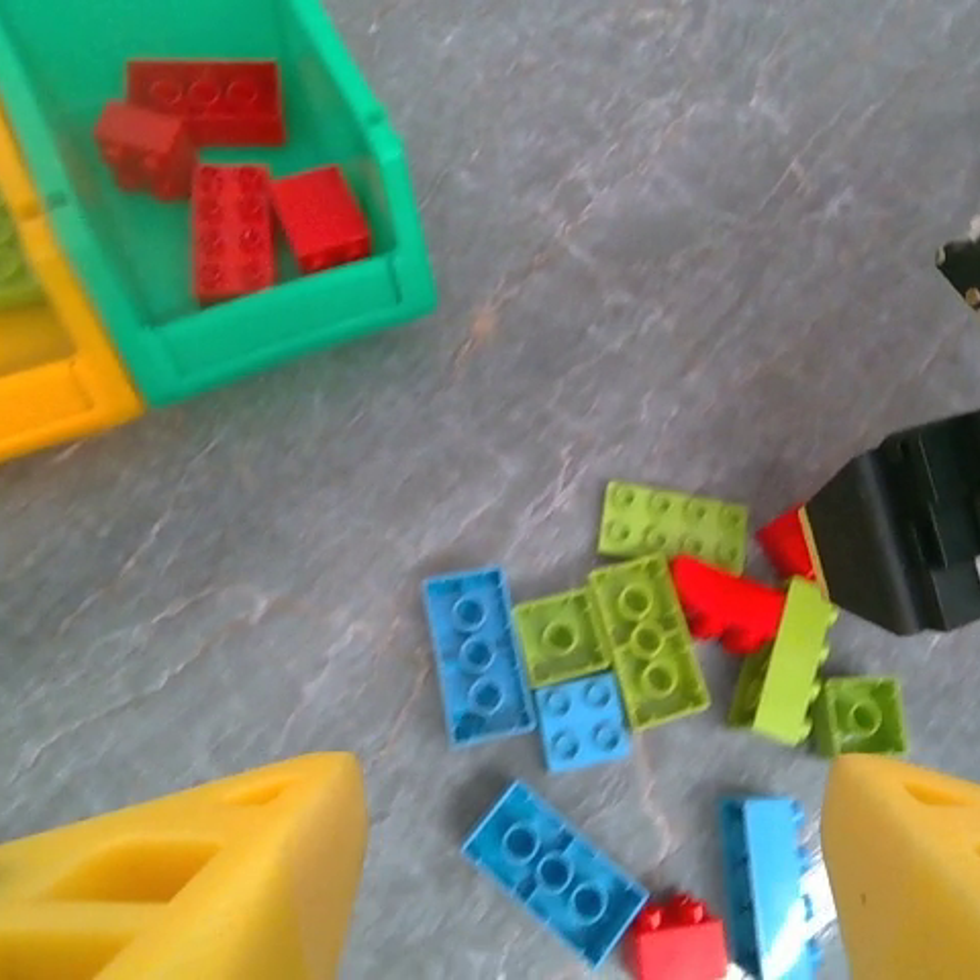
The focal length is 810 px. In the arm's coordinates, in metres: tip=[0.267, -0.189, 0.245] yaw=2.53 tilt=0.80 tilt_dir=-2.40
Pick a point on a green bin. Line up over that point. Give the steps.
Green bin: pixel (268, 337)
Spot straight below the gripper: (473, 769)
Offset right in the picture ≈ -0.088 m
Offset up in the picture ≈ 0.160 m
Picture right, in the arm's axes = (cos(yaw), sin(yaw)) = (cos(2.53), sin(2.53)) = (-0.819, 0.574)
Picture up, in the arm's axes = (-sin(yaw), cos(yaw)) = (-0.574, -0.819)
Move = offset right · picture right + offset up · picture up = -0.088 · (-0.819, 0.574) + 0.160 · (-0.574, -0.819) = (-0.020, -0.182) m
Goal = tip + move = (0.267, -0.189) + (-0.020, -0.182) = (0.247, -0.371) m
Length of the move = √((-0.020)² + (-0.182)²) = 0.183 m
Lined up before the move (within 0.02 m)? 0.183 ≥ 0.02, so no
